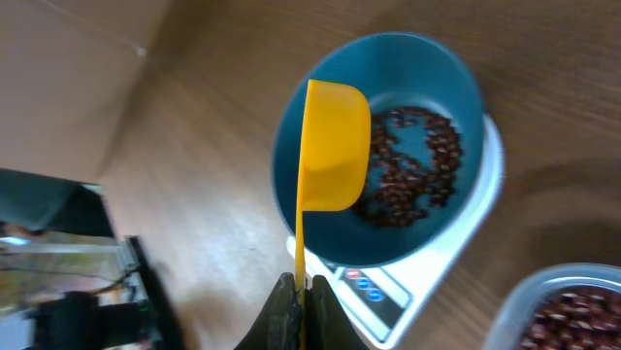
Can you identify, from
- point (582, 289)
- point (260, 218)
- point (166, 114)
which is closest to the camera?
point (582, 289)

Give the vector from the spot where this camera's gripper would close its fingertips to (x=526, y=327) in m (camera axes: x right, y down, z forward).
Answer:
(0.125, 0.052, 0.084)

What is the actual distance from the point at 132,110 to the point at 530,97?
33.40 inches

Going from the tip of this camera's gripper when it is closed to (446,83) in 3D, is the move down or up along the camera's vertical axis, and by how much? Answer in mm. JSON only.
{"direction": "up", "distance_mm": 99}

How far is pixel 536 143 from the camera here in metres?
0.240

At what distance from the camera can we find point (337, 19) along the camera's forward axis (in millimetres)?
405

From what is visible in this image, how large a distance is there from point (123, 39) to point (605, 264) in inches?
37.77

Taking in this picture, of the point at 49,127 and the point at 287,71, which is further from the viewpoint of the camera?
the point at 49,127

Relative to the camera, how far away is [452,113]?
0.237 m

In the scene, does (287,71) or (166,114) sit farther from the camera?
(166,114)

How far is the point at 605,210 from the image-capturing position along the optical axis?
20.8cm

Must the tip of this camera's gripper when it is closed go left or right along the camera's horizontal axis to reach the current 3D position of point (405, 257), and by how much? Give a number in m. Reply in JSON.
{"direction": "right", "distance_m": 0.057}

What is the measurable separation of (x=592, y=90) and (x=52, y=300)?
2.071 ft

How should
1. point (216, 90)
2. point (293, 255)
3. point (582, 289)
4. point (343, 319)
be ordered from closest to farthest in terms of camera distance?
point (343, 319)
point (582, 289)
point (293, 255)
point (216, 90)

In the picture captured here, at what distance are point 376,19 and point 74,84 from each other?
30.22 inches

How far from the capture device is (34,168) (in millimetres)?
796

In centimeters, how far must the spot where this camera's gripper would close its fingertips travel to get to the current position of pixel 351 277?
21.6

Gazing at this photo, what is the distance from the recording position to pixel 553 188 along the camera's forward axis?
0.748 feet

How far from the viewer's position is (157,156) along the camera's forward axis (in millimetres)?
662

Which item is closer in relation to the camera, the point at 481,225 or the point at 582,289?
the point at 582,289

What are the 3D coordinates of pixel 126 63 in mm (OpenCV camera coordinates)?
(-470, -286, 810)

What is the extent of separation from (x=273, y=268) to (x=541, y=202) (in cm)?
28.5

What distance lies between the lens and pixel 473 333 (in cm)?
24.2

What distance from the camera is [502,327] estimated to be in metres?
0.174

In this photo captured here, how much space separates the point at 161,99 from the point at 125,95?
0.718 feet

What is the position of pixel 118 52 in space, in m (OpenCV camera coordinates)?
(-0.476, -0.308, 0.787)

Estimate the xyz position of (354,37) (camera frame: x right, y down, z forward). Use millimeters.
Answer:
(57, -165, 380)
